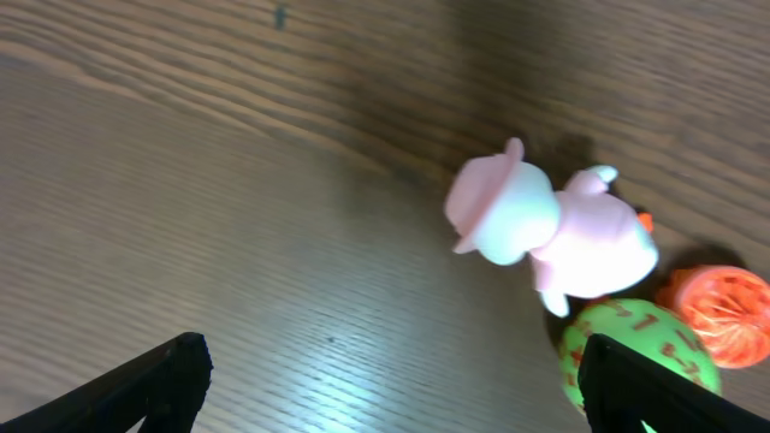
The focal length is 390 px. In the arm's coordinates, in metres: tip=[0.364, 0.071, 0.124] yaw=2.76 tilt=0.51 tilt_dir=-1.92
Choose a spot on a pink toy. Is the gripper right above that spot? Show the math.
Pink toy: pixel (579, 230)
Spot straight below the gripper: (389, 286)
Gap right in the image ≈ 0.089 m
Gap up in the image ≈ 0.033 m
Image right, in the arm's axes = (cos(yaw), sin(yaw)) = (cos(2.76), sin(2.76)) = (-0.928, 0.372)
Image up, in the arm's axes = (-sin(yaw), cos(yaw)) = (-0.372, -0.928)
Move = gap right × image right + gap up × image up = 0.089 × (-0.928, 0.372) + 0.033 × (-0.372, -0.928) = (-0.095, 0.002) m
Target = tip + move = (0.364, 0.071) + (-0.095, 0.002) = (0.269, 0.073) m
Distance to move = √((-0.095)² + 0.002²) = 0.095 m
Lined up (within 0.02 m)? 0.095 ≥ 0.02, so no
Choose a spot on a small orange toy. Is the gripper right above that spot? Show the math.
Small orange toy: pixel (717, 295)
Spot straight below the gripper: (389, 286)
Gap right in the image ≈ 0.170 m
Gap up in the image ≈ 0.000 m
Image right, in the arm's axes = (cos(yaw), sin(yaw)) = (cos(2.76), sin(2.76)) = (-0.928, 0.372)
Image up, in the arm's axes = (-sin(yaw), cos(yaw)) = (-0.372, -0.928)
Move = gap right × image right + gap up × image up = 0.170 × (-0.928, 0.372) + 0.000 × (-0.372, -0.928) = (-0.158, 0.063) m
Target = tip + move = (0.364, 0.071) + (-0.158, 0.063) = (0.206, 0.134) m
Distance to move = √((-0.158)² + 0.063²) = 0.170 m
Lined up (within 0.02 m)? 0.170 ≥ 0.02, so no
